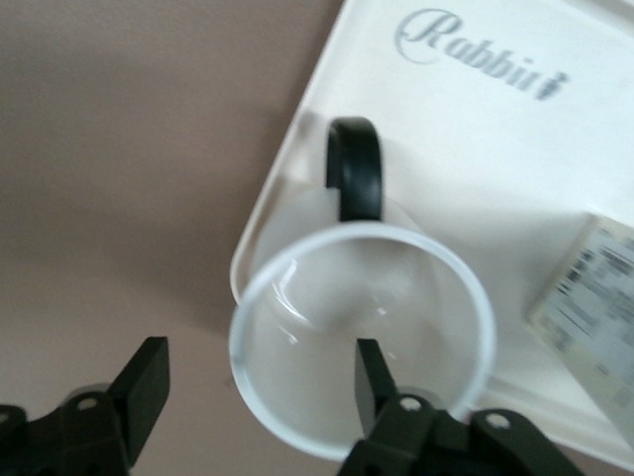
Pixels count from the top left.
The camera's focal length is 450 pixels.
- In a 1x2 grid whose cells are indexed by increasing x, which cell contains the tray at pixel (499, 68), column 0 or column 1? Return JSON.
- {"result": "column 1"}
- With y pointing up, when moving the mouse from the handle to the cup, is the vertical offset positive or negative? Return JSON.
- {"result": "negative"}
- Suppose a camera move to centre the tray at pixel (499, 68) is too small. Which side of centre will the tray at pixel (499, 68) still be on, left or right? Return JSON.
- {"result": "right"}
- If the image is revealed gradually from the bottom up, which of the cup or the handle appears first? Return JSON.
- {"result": "the cup"}
